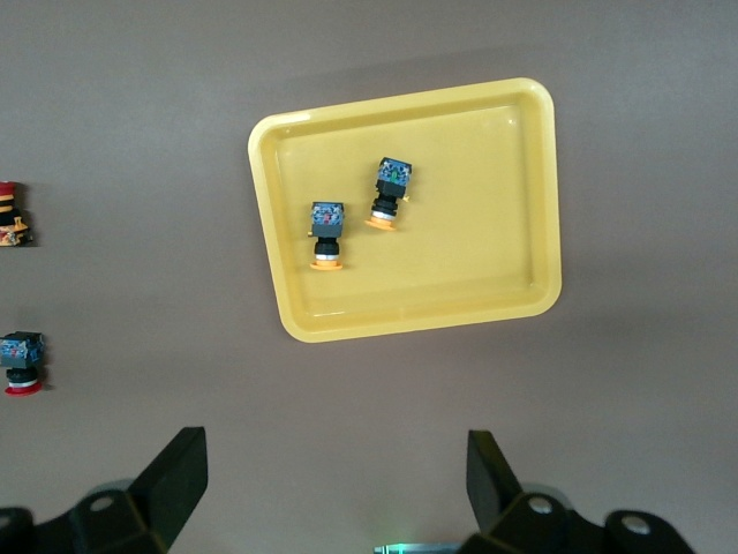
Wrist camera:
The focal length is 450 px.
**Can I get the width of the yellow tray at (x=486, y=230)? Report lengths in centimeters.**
around 33.5 cm

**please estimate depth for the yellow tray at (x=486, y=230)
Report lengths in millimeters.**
around 533 mm

